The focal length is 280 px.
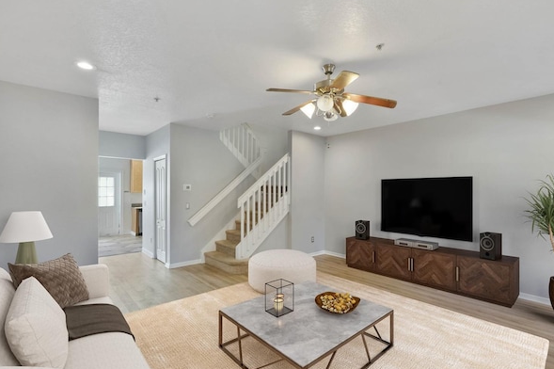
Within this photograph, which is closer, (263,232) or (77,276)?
(77,276)

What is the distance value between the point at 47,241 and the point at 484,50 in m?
4.77

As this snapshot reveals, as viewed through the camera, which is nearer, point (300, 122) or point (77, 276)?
point (77, 276)

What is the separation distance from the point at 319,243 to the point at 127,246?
4.67 meters

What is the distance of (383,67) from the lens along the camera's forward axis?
2567mm

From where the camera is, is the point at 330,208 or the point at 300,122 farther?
the point at 330,208

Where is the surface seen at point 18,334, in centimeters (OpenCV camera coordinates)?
(-114, 66, 127)

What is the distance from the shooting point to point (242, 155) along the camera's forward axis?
5.97 m

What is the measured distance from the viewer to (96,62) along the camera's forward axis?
8.33ft

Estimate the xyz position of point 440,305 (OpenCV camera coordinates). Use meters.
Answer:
(1.93, 1.42, 3.23)

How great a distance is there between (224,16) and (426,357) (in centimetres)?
295

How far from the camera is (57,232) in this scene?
3.29 metres

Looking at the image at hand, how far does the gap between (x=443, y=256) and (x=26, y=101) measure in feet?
17.7

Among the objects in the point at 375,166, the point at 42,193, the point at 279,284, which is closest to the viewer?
the point at 279,284

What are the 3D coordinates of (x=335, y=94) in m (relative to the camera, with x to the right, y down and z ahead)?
(0.51, -0.78, 2.38)

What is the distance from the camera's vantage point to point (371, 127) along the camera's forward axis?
16.7ft

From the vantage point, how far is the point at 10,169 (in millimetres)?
3036

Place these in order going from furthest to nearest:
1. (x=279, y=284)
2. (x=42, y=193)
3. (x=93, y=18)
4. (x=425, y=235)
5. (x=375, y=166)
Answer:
(x=375, y=166), (x=425, y=235), (x=42, y=193), (x=279, y=284), (x=93, y=18)

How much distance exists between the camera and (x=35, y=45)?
2259 mm

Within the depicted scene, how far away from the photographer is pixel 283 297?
2.32 m

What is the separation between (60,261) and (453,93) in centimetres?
428

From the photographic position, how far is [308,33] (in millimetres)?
2020

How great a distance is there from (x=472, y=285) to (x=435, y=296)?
0.47 meters
